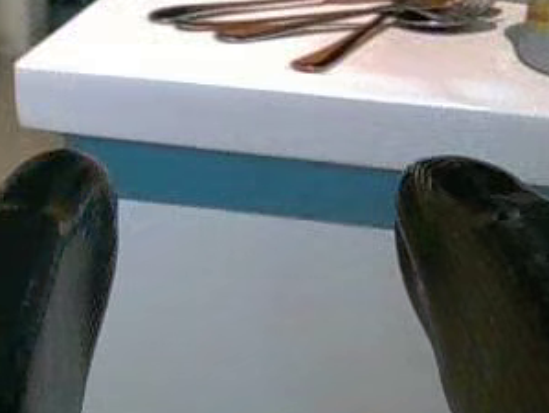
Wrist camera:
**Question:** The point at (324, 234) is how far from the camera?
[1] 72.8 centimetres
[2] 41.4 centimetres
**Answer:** [2] 41.4 centimetres

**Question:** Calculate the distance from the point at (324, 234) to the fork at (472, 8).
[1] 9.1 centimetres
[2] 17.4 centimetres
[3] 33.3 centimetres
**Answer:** [2] 17.4 centimetres

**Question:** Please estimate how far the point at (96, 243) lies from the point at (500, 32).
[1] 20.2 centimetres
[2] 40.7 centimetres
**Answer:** [2] 40.7 centimetres

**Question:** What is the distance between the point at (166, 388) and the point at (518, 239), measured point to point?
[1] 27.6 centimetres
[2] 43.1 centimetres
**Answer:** [2] 43.1 centimetres

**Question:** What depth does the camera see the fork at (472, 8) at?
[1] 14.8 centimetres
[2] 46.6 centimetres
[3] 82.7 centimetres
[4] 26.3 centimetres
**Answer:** [2] 46.6 centimetres

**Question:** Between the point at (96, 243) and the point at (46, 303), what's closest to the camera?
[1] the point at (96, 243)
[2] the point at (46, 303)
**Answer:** [2] the point at (46, 303)

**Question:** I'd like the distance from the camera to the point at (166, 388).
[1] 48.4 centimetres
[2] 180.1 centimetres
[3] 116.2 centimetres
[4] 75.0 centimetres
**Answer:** [1] 48.4 centimetres

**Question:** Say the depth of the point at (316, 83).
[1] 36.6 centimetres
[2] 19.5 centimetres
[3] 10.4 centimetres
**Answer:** [1] 36.6 centimetres

